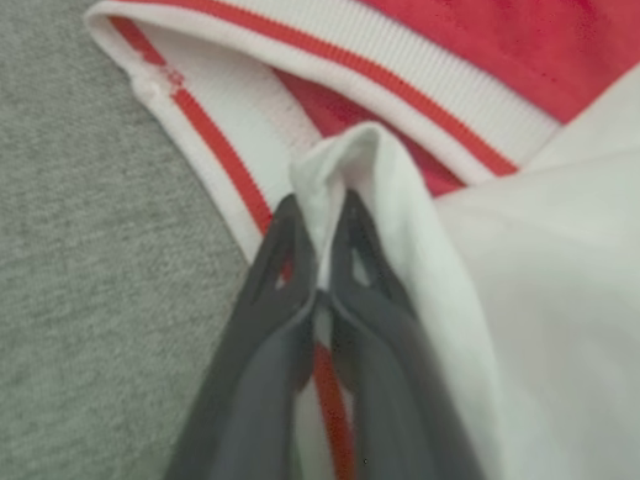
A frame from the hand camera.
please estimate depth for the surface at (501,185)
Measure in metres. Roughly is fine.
0.10 metres
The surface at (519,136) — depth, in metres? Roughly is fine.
0.10 metres
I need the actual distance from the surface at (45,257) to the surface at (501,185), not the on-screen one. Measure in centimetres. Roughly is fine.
7 centimetres
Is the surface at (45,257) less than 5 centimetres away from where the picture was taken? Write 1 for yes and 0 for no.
0
